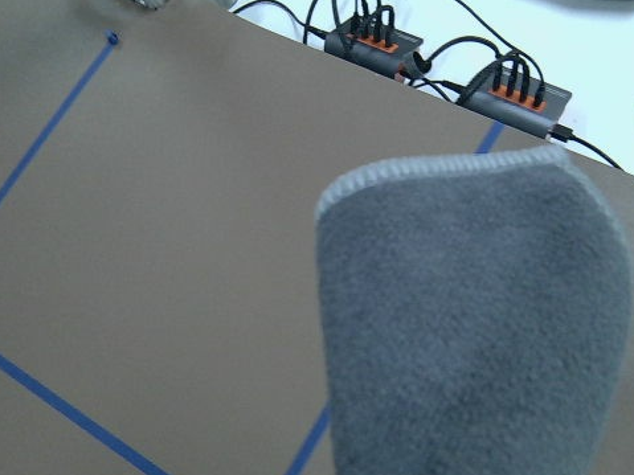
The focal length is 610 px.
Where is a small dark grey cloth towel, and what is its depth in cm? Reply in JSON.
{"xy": [475, 270], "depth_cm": 14.3}
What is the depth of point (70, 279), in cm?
56.0
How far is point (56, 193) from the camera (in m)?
0.593
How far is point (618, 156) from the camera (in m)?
0.607
